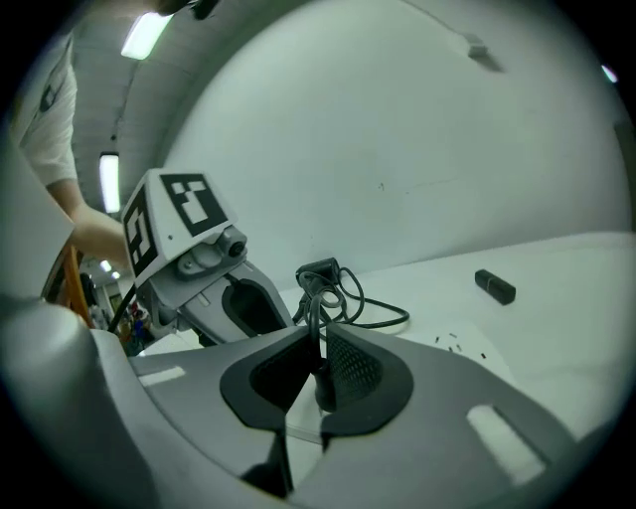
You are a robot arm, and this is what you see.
> Estimate how far from the lens the spot at (227, 286) is.
A. 3.2 centimetres B. 11.9 centimetres C. 5.0 centimetres D. 7.7 centimetres
B
> Tell me the distance between the camera and the spot at (298, 170).
A. 20.1 centimetres B. 4.4 centimetres C. 43.1 centimetres D. 9.4 centimetres
C
> What distance separates the spot at (442, 297) from the camera?
A. 18.2 centimetres B. 35.3 centimetres
A
> How far into the scene is the spot at (256, 301), counting from the camera?
A. 15.0 centimetres B. 27.9 centimetres
A
> Tell me the distance between the spot at (298, 170) and the spot at (442, 297).
A. 14.6 centimetres B. 26.4 centimetres C. 47.7 centimetres D. 86.3 centimetres
C
> Give the 3D distance separating the spot at (227, 286) and the spot at (440, 216).
A. 23.5 centimetres B. 44.1 centimetres
B
> the depth at the spot at (386, 259)?
A. 82.4 centimetres B. 39.0 centimetres
B
> Depth estimate for the spot at (440, 216), please.
A. 30.8 centimetres B. 15.3 centimetres
A
